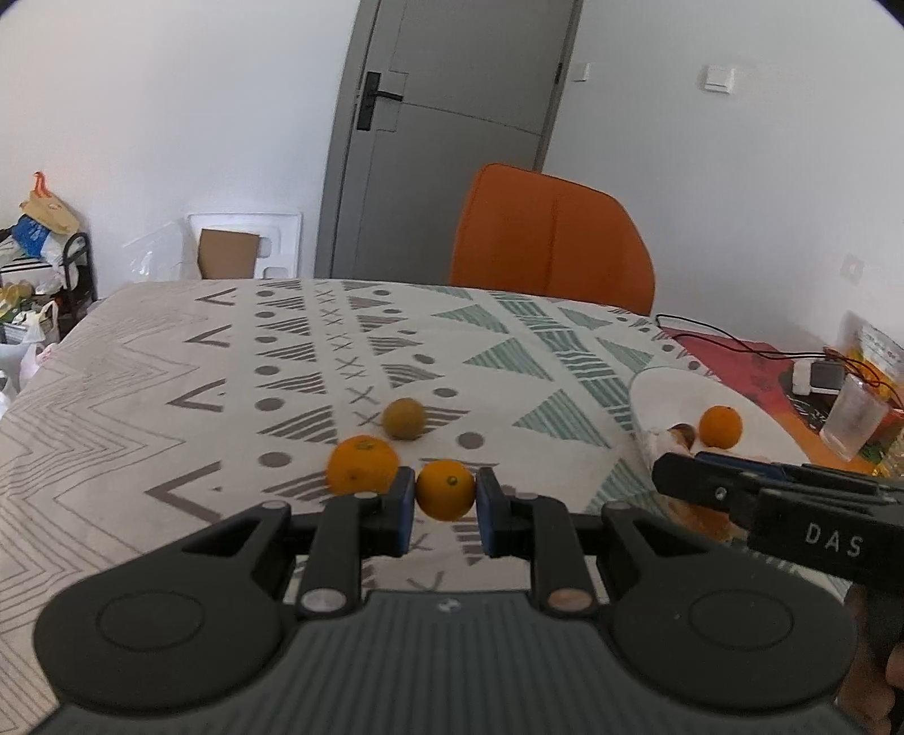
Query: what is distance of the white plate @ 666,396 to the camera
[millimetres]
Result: Approximately 338 millimetres.
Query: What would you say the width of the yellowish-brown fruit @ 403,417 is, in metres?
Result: Approximately 0.027 metres.
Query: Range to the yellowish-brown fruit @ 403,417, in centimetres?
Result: Approximately 25.6 centimetres.
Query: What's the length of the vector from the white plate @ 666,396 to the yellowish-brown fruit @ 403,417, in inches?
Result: Approximately 9.3 inches.
